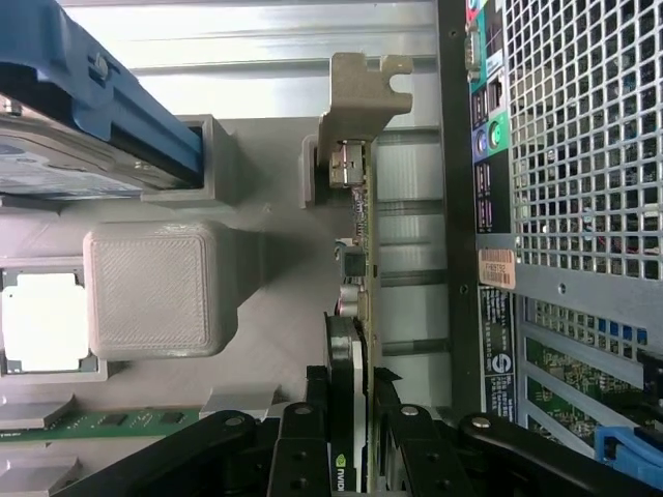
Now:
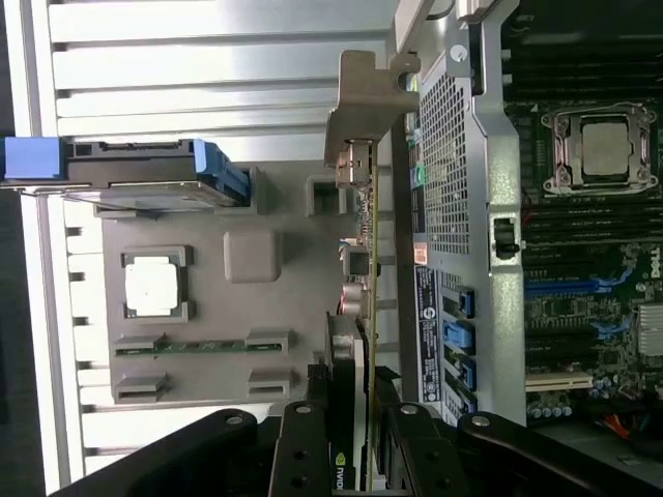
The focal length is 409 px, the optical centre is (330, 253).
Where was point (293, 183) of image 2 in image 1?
[283, 155]
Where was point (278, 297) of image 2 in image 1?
[257, 337]
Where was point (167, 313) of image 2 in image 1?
[73, 366]
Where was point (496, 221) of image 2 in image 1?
out of view
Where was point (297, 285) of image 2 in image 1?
[288, 317]
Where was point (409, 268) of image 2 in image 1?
[470, 291]
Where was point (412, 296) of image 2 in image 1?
[475, 336]
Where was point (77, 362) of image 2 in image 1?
out of view
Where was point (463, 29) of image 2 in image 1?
out of view
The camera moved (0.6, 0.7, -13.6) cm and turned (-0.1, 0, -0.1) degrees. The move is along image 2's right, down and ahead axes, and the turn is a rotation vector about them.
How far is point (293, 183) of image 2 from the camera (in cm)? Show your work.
Same point in image 1: (283, 155)
Lens distortion: small
Corrected for the turn = (283, 155) rotated by (0.1, 0, 0.1) degrees = (283, 154)
Shift in y = 154 - 183 = -29 px
Pixels from centre = 154 - 253 = -99 px
Depth = (focal length × move down - pixels from centre × move ahead) / shift = (409 × 0.7 - (-99) × (-13.6)) / (-29) = (286.3 - 1346.4) / (-29) = -1060.1 / (-29) = 36.6 cm
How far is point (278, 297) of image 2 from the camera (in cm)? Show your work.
Same point in image 1: (257, 337)
Lens distortion: small
Corrected for the turn = (257, 337) rotated by (0.1, 0, 0.1) degrees = (257, 336)
Shift in y = 336 - 297 = 39 px
Pixels from centre = 336 - 253 = 83 px
Depth = (focal length × move down - pixels from centre × move ahead) / shift = (409 × 0.7 - 83 × (-13.6)) / 39 = (286.3 - (-1128.8)) / 39 = 1415.1 / 39 = 36.3 cm
